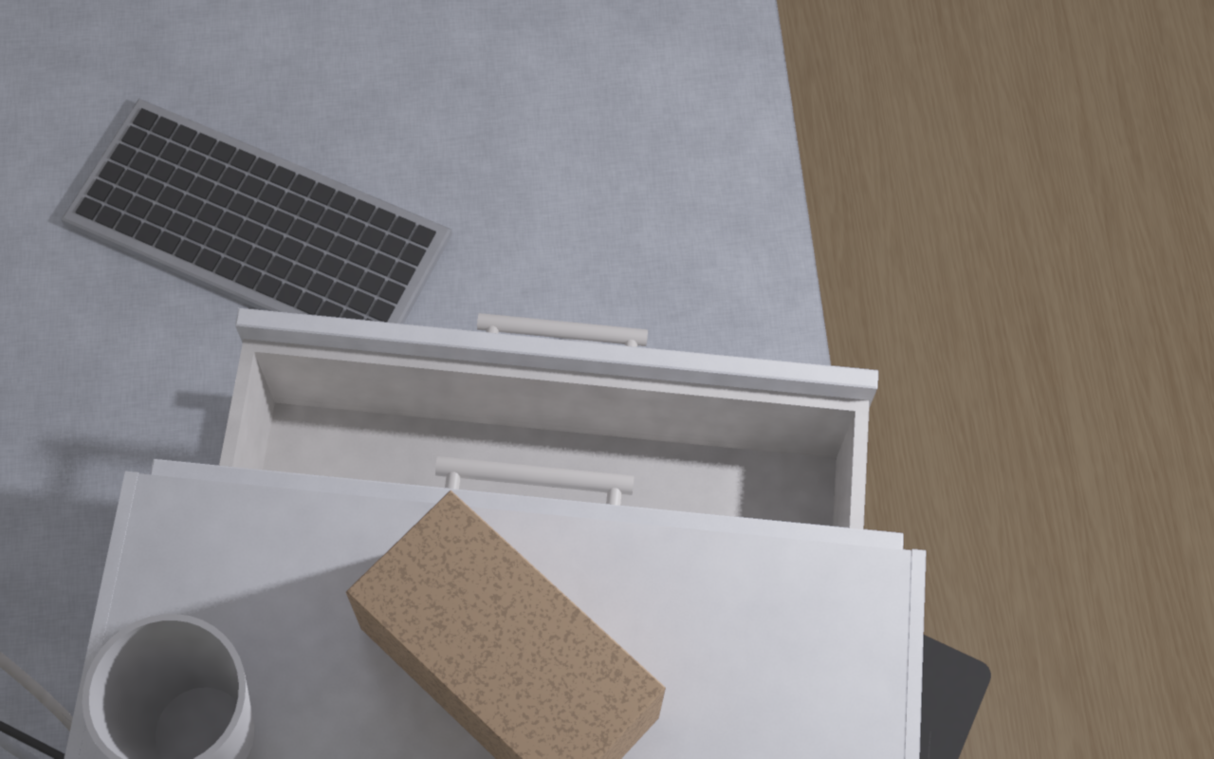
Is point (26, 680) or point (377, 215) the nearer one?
point (26, 680)

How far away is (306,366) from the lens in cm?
113.9

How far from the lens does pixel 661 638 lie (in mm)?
909

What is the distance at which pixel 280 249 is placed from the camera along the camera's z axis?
150.3 cm

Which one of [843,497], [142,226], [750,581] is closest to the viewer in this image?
[750,581]

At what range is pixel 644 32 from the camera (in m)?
1.611

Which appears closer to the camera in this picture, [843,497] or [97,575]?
[843,497]

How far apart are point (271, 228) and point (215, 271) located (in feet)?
0.198

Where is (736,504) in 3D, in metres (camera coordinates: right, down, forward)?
(0.085, 0.082, 1.184)

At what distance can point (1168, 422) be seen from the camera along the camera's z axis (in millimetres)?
2427

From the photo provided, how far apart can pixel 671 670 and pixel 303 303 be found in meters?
0.679

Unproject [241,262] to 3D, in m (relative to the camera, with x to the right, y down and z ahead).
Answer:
(-0.304, -0.097, 1.501)

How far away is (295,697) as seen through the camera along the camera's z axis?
894 millimetres

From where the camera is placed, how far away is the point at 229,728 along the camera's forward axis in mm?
796

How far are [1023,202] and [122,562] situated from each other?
1865 mm

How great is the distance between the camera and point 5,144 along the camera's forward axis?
155.5 centimetres

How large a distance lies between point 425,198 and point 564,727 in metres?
0.799
